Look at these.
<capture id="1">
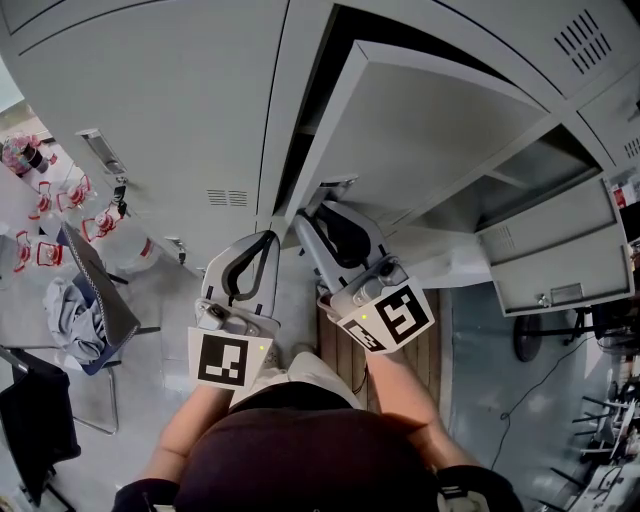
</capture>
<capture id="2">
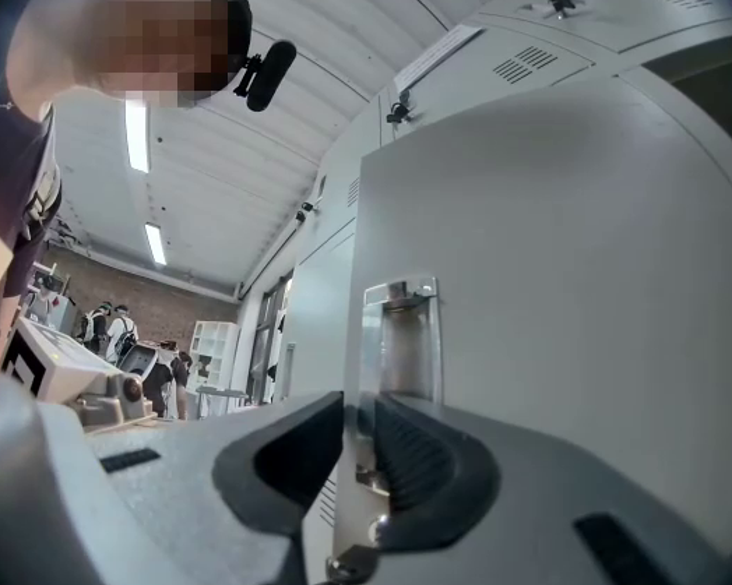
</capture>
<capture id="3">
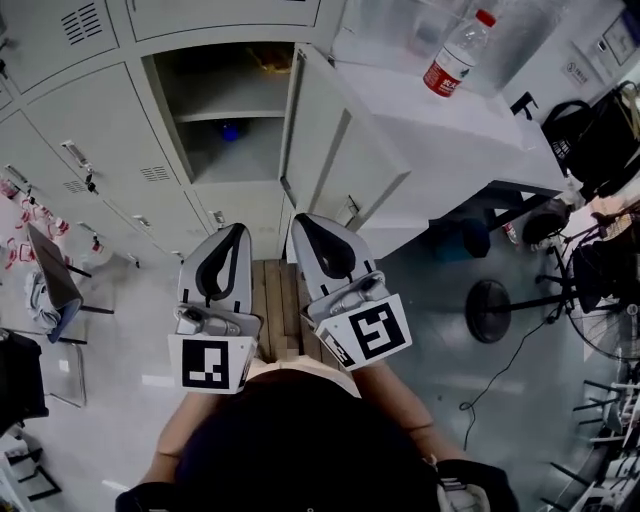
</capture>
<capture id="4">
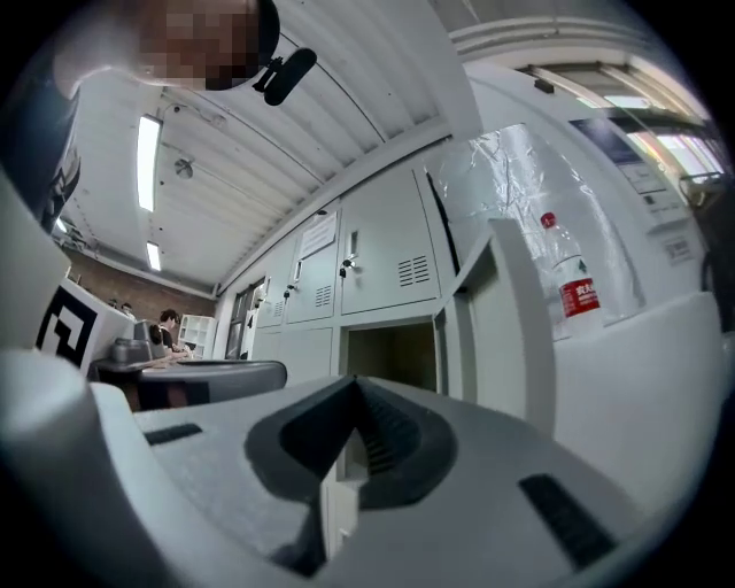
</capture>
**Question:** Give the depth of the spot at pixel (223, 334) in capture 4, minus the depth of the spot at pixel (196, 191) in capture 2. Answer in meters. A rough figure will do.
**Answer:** 1.4

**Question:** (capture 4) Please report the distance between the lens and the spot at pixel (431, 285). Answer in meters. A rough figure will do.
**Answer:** 0.3

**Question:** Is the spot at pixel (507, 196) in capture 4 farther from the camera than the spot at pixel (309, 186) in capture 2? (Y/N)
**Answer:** N

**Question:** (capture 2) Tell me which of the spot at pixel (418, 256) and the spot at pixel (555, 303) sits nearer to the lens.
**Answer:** spot at pixel (555, 303)

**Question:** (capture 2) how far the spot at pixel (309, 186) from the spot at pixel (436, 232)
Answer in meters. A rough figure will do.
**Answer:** 2.2

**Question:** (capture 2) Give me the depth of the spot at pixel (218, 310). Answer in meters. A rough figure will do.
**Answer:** 3.8

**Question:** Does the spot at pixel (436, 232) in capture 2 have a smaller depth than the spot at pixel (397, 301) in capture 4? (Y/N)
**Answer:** Y

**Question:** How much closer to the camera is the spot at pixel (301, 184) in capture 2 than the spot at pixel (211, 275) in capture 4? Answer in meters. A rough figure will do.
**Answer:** 1.4

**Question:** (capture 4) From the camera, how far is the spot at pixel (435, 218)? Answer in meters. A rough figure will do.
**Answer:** 0.4

